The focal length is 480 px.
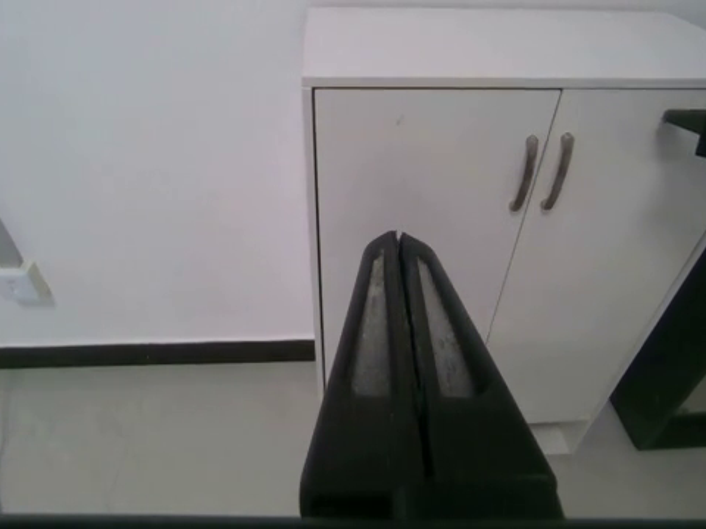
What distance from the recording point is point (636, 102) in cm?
50.1

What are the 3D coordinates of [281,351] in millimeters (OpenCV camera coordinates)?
(-171, 210, 1158)

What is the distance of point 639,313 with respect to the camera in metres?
0.726

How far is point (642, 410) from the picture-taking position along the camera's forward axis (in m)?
1.001

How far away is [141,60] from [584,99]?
2.002 feet

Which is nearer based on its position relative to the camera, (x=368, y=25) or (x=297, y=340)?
(x=368, y=25)

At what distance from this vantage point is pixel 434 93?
0.475 metres

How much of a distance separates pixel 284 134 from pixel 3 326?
31.33 inches

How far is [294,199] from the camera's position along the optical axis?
2.836ft

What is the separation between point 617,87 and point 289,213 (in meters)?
0.578

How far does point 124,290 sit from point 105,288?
3.8cm

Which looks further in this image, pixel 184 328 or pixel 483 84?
pixel 184 328

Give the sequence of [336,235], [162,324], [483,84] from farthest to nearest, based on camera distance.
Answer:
[162,324]
[336,235]
[483,84]

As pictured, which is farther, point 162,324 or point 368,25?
point 162,324

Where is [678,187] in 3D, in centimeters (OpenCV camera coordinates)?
(39.3, -9.3, 57.5)

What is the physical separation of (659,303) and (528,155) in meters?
0.371

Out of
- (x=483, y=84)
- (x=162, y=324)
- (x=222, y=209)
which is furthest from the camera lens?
(x=162, y=324)

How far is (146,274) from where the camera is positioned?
991mm

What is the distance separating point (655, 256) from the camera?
2.127ft

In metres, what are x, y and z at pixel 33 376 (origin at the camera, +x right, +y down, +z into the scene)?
(-0.754, 0.265, 1.137)

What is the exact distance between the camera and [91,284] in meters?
1.001

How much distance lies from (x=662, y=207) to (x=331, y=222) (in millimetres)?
413

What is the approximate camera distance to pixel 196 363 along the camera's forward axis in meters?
1.164
